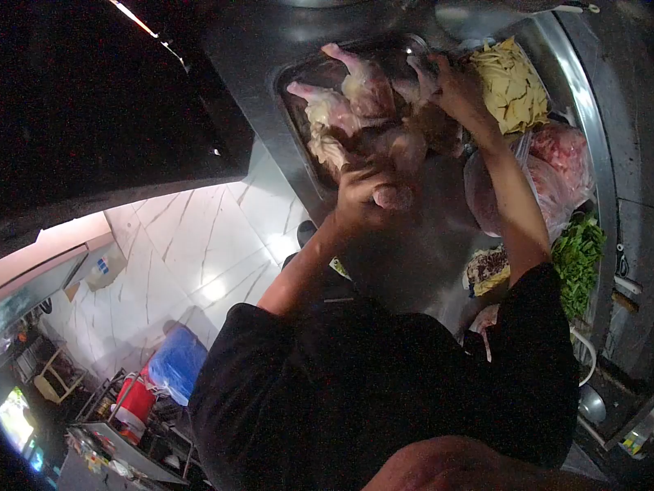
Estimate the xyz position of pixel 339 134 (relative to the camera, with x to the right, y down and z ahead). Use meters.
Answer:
(0.020, -0.185, 0.391)

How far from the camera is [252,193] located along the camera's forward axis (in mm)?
1226

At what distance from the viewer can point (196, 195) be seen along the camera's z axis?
3.940ft

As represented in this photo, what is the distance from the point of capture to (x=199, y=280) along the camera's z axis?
1.36 m

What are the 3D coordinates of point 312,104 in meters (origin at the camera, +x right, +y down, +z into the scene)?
(-0.026, -0.240, 0.380)

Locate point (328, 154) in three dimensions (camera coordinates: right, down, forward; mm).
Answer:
(1, -131, 347)

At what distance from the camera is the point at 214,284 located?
4.506ft

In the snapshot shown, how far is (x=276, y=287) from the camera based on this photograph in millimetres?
367

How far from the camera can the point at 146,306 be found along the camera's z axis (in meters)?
1.46

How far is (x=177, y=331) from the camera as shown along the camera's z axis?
4.506ft

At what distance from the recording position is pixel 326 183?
406mm

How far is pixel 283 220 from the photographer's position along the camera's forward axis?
128.0 cm
